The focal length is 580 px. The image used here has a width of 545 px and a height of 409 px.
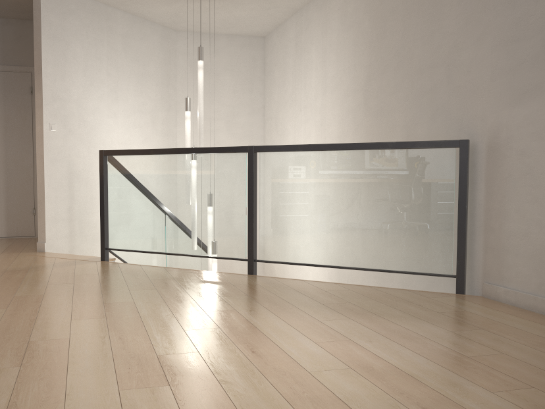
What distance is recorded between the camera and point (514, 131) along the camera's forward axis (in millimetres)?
3517

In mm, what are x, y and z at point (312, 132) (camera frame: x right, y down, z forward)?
(444, -797, 6479)

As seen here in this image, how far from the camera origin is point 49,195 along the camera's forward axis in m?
5.86

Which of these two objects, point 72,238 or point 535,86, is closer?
point 535,86

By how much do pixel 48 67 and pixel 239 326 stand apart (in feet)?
13.4

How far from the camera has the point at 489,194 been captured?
3.73 meters

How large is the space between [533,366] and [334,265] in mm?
1988

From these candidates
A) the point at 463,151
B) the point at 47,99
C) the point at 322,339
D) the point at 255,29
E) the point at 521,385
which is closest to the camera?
the point at 521,385

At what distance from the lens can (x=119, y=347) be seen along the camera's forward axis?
8.38ft

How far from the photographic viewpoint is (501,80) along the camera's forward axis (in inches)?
143

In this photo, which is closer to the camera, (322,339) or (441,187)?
(322,339)

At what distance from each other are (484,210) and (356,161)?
2.99 ft

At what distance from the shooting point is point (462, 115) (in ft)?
13.1

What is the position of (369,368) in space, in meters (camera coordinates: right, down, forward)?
(0.38, 0.65, 2.31)

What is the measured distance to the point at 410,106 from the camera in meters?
4.59

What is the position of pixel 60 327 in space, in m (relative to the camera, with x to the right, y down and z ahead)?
(-1.07, 0.62, 2.89)

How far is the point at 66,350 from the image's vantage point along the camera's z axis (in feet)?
8.18

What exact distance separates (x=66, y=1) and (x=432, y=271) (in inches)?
181

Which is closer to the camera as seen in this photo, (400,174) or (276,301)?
(276,301)

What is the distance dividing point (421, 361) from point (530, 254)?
4.43 ft

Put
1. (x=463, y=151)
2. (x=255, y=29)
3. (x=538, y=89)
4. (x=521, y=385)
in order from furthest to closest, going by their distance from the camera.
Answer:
(x=255, y=29) > (x=463, y=151) > (x=538, y=89) > (x=521, y=385)

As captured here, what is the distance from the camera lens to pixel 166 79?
757cm

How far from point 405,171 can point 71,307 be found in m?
2.32
